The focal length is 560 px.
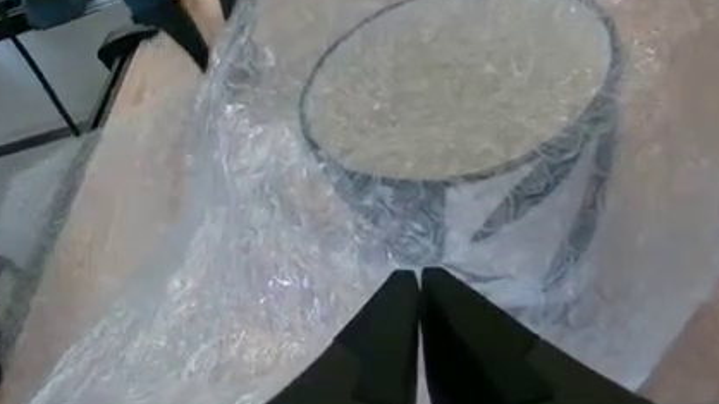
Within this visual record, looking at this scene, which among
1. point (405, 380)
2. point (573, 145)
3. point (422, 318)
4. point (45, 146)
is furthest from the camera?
point (45, 146)

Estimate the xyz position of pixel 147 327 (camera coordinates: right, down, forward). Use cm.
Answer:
(-10.1, 6.0, 26.6)

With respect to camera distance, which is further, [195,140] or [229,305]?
[195,140]

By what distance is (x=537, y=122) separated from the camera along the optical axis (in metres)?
0.130

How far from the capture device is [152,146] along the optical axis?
371 mm

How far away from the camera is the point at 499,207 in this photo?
5.07 inches

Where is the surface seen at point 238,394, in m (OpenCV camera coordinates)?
(-0.048, 0.077, 0.222)

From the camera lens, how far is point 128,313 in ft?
0.910

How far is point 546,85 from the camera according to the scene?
13.8 centimetres

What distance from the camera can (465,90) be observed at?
0.479ft

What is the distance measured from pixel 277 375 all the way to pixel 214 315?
5.0 cm

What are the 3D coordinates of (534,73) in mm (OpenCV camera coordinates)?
(45, -33, 142)

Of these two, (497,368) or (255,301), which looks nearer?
(497,368)

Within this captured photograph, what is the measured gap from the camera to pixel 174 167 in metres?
0.347

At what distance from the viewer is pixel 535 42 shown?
0.490 feet

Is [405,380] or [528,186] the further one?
[528,186]

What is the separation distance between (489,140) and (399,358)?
2.99 inches

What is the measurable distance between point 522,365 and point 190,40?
321 millimetres

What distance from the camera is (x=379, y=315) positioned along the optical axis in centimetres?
8.2

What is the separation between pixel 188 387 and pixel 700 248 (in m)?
0.207

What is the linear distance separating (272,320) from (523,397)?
0.617 ft

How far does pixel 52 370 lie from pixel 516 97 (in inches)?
9.89

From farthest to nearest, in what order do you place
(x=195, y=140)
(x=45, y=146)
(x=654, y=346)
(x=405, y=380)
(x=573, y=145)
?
(x=45, y=146)
(x=195, y=140)
(x=654, y=346)
(x=573, y=145)
(x=405, y=380)
